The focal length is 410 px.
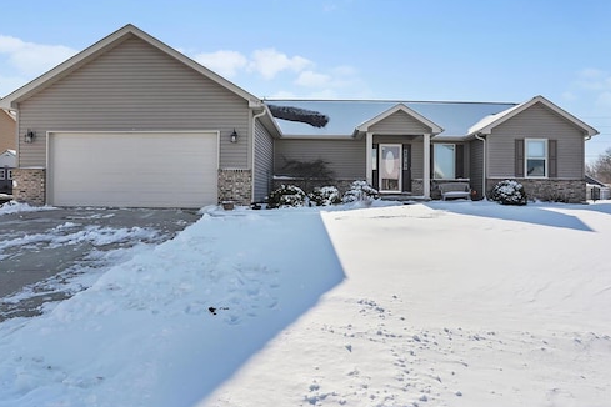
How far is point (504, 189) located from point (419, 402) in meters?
13.7

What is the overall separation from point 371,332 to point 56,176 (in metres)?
12.4

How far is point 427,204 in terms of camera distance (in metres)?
12.9

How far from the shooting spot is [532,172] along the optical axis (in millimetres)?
16295

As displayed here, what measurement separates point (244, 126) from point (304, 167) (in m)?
5.41

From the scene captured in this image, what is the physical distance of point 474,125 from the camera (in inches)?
705

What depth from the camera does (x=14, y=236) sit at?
7855mm

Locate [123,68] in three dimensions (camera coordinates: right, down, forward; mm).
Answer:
(-5489, -4108, 12466)

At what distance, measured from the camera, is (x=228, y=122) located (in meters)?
12.2

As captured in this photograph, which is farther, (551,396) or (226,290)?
(226,290)

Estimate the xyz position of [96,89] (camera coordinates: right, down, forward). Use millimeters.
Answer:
(-6277, -3464, 12503)

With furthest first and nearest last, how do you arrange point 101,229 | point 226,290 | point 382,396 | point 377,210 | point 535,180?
point 535,180 > point 377,210 > point 101,229 > point 226,290 > point 382,396

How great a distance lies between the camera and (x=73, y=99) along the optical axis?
41.2 ft

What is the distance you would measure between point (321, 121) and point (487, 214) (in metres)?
10.5

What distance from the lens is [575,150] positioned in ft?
53.0

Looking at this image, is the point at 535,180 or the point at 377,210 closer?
the point at 377,210

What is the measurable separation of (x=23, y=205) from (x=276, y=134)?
29.3ft

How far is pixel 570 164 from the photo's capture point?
53.0 feet

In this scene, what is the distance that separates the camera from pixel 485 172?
16119mm

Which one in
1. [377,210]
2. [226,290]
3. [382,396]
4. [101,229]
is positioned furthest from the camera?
[377,210]

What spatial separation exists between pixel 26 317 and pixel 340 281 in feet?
10.4

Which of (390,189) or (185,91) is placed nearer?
(185,91)

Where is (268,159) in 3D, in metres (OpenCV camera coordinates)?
(-1.43, -1.74, 15.89)
